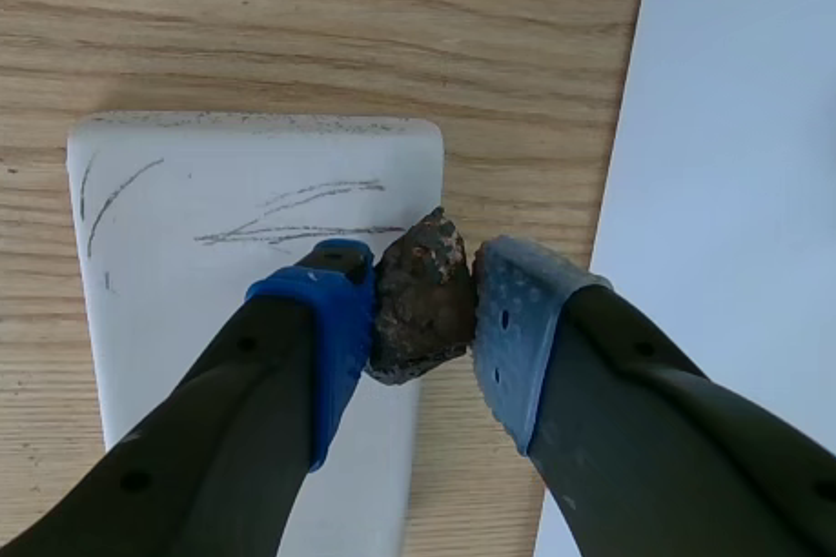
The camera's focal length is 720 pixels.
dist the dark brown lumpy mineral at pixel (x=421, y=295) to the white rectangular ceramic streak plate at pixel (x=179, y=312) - 44mm
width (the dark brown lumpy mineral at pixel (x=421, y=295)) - 19mm
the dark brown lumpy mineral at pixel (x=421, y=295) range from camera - 134mm
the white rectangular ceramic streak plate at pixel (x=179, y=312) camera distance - 122mm
